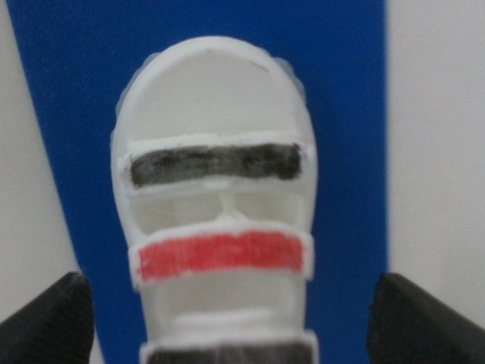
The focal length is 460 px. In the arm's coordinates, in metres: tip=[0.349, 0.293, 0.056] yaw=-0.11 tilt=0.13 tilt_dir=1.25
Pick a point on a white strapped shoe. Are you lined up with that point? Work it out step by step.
White strapped shoe: at (215, 205)
Spot straight below the gripper: (231, 306)
Error right in the picture ≈ -0.004 m
Error up in the picture ≈ 0.027 m
Picture right, in the arm's axes = (cos(yaw), sin(yaw)) = (cos(-0.11), sin(-0.11)) = (0.994, -0.110)
Picture up, in the arm's axes = (-sin(yaw), cos(yaw)) = (0.110, 0.994)
Move = error right × picture right + error up × picture up = -0.004 × (0.994, -0.110) + 0.027 × (0.110, 0.994) = (-0.001, 0.027) m
Target = tip + move = (0.349, 0.293) + (-0.001, 0.027) = (0.348, 0.320) m
Length of the move = √((-0.001)² + 0.027²) = 0.027 m
Lined up (within 0.02 m)? 0.027 ≥ 0.02, so no
